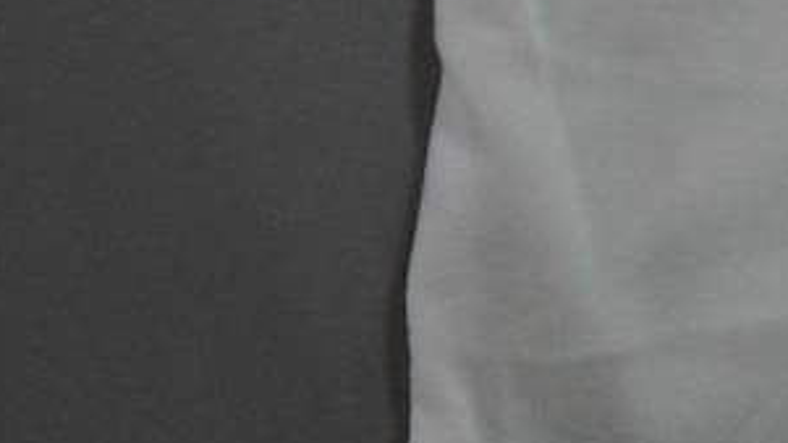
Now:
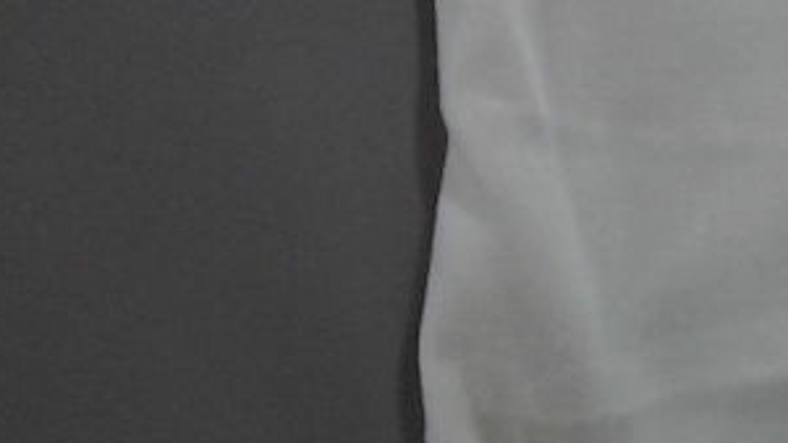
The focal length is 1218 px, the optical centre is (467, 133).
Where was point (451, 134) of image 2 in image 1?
[445, 66]
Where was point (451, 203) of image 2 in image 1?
[443, 136]
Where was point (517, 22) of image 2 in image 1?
out of view
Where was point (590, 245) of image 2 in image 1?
[585, 182]
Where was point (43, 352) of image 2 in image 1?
[27, 279]
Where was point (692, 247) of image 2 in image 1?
[688, 187]
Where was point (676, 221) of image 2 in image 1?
[673, 160]
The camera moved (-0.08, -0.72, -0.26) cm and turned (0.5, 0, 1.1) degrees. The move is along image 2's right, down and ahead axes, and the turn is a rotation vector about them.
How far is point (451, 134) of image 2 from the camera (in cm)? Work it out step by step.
Same point in image 1: (445, 66)
Lens distortion: small
Corrected for the turn = (445, 66) rotated by (-0.5, 0, -1.1) degrees = (444, 77)
Parallax in y = 77 - 134 = -57 px
Pixels from centre = 77 - 133 = -56 px
Depth = (focal length * move down - pixels from centre * move ahead) / parallax = (1218 * (-0.72) - (-56) * (-0.26)) / (-57) = (-876.96 - 14.56) / (-57) = -891.52 / (-57) = 15.6 cm
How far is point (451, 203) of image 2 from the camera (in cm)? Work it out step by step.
Same point in image 1: (443, 136)
Lens distortion: small
Corrected for the turn = (443, 136) rotated by (-0.5, 0, -1.1) degrees = (443, 147)
Parallax in y = 147 - 203 = -56 px
Pixels from centre = 147 - 133 = 14 px
Depth = (focal length * move down - pixels from centre * move ahead) / parallax = (1218 * (-0.72) - 14 * (-0.26)) / (-56) = (-876.96 - (-3.64)) / (-56) = -873.32 / (-56) = 15.6 cm
